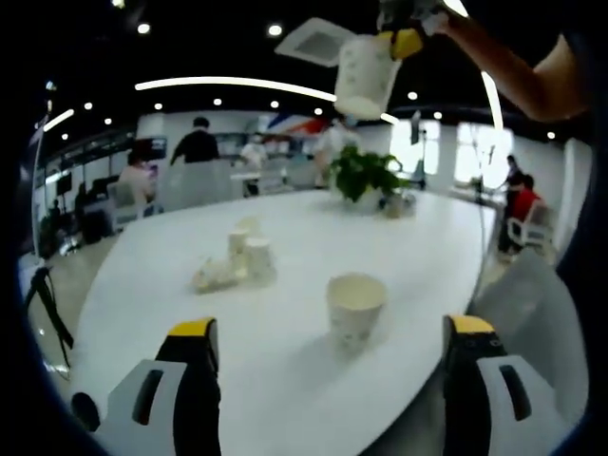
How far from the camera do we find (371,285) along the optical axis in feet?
0.787

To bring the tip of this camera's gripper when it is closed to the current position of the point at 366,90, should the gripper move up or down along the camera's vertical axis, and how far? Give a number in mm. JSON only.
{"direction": "up", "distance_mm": 181}

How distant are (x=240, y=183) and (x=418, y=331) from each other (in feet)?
9.834

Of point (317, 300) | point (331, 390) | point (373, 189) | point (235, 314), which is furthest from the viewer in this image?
point (373, 189)

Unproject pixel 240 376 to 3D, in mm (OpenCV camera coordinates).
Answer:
(-98, 167, 178)

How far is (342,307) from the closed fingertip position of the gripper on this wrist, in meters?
0.079

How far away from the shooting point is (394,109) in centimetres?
442.4

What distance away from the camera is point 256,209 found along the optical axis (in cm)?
91.6

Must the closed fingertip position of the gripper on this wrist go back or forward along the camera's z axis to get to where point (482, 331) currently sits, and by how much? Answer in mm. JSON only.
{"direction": "back", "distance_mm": 52}

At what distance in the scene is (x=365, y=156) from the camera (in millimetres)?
824

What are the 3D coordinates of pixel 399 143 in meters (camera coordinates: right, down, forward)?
(2.250, -2.698, 5.377)

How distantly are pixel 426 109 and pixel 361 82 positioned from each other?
535.4 centimetres

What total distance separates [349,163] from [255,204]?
20.96 inches

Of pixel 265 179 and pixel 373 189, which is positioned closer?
pixel 373 189

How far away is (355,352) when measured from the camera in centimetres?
22.6

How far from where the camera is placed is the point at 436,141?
14.852 feet

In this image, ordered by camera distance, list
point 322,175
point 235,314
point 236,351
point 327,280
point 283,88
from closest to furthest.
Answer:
point 236,351, point 235,314, point 327,280, point 322,175, point 283,88

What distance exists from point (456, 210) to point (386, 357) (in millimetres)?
1248

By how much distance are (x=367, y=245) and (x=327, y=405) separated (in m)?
0.449

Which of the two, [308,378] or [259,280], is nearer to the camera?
[308,378]

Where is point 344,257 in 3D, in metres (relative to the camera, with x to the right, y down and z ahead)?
(0.048, 0.058, 0.485)

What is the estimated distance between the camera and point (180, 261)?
16.19 inches

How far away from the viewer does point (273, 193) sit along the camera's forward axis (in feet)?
9.454

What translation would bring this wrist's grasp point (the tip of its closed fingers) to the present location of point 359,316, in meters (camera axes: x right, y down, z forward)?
(0.039, 0.035, 0.070)

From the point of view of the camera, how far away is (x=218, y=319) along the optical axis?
0.861 ft

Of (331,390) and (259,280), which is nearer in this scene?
(331,390)

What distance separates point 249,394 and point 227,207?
95.6 centimetres
